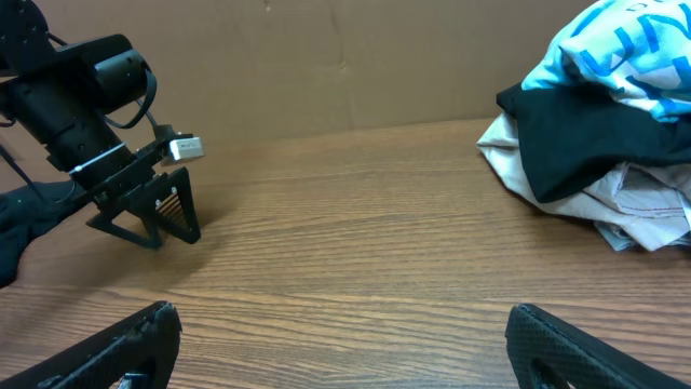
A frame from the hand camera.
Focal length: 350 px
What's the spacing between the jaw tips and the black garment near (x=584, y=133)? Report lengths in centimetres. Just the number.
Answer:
29.5
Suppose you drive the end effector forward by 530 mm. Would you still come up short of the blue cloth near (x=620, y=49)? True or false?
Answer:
false
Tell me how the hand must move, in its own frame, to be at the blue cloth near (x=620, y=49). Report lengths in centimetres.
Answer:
22.3 to the right, 6.1 up, 23.4 forward
